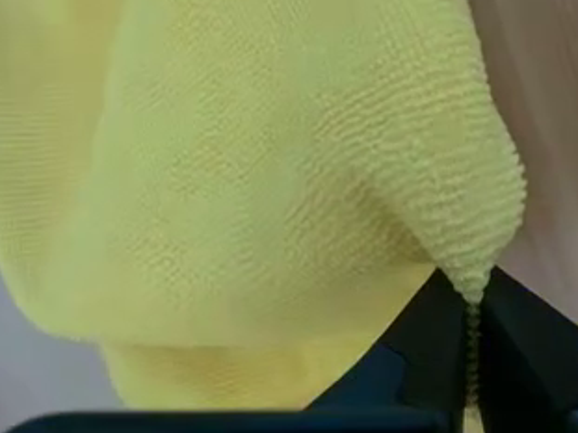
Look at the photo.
Q: What is the depth value of the yellow towel at [480, 259]? Tell me briefly.
A: 0.095 m, roughly.
Q: Determine the distance from the yellow towel at [480, 259] to the point at [153, 203]. Tell me briefly.
A: Approximately 0.097 m.
Q: I need to know: is the point at [54, 432] over 0.081 m from the camera?
A: No
Q: Is the point at [173, 138] set back farther from the camera than the point at [519, 331]?
A: Yes
Q: The point at [134, 240] — depth? Tell me briefly.
A: It's 0.169 m away.
Q: From this vantage point, how far off is the point at [153, 203]? Tell me briefly.
A: That's 0.166 m.
Q: For this image, determine the depth of the point at [151, 236]. Tell me briefly.
A: Looks like 0.165 m.
